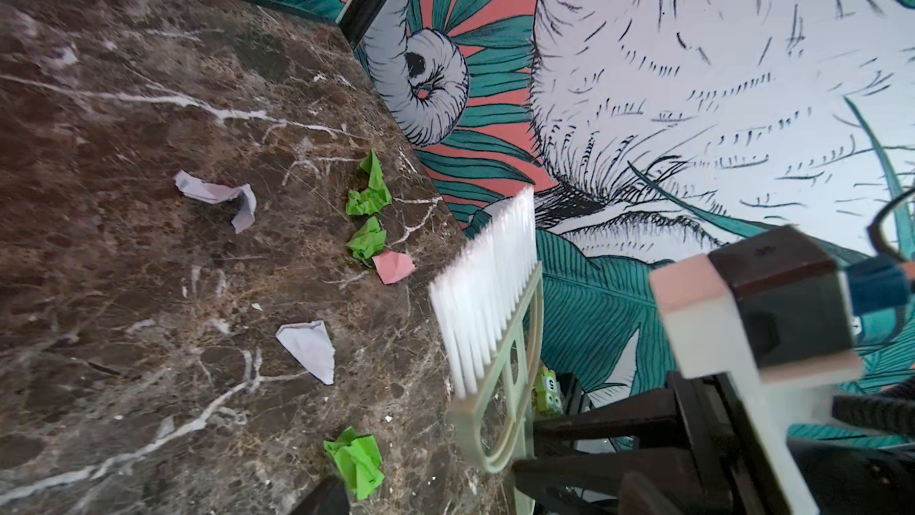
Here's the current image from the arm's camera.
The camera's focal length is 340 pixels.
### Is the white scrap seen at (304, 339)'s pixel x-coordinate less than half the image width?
yes

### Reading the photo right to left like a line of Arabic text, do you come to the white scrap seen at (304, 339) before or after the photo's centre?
after

